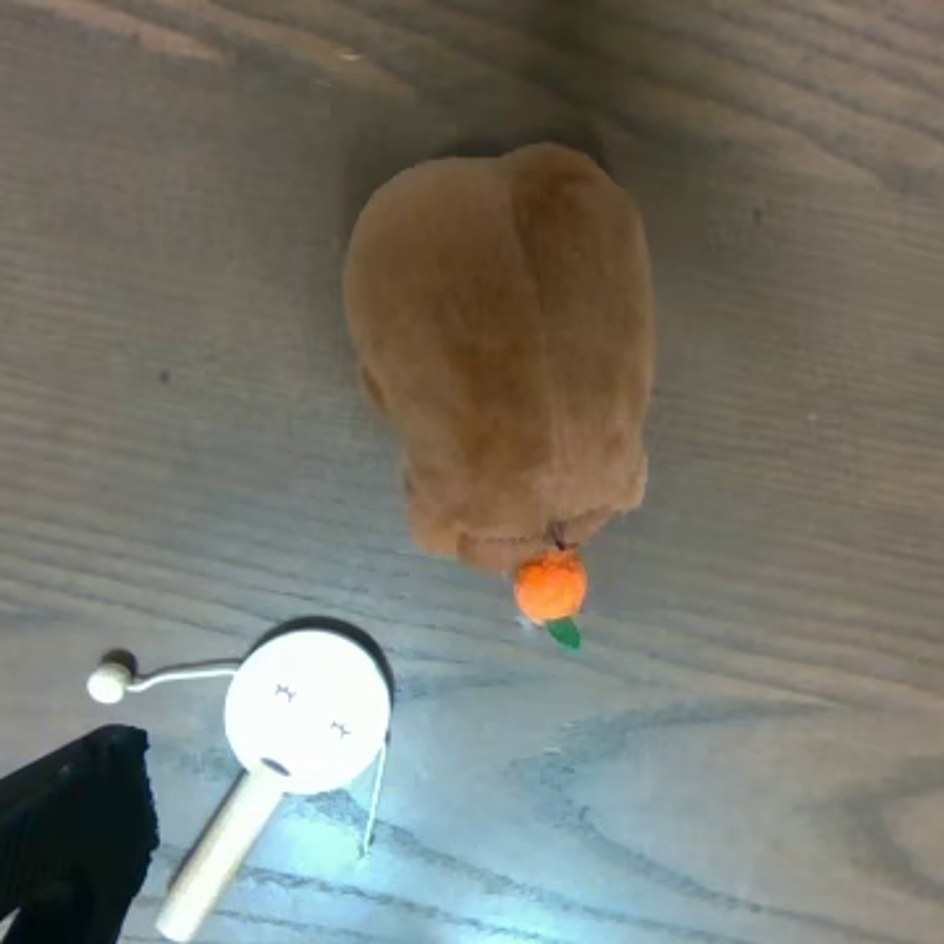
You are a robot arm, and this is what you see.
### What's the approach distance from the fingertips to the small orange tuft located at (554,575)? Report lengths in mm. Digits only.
127

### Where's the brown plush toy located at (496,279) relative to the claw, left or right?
left

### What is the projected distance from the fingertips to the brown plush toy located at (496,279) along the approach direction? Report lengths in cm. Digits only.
12.5

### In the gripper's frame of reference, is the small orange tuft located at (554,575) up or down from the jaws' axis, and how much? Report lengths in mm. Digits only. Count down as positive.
56

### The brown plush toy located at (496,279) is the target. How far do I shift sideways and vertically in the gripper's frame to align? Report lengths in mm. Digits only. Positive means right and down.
[-11, -26]

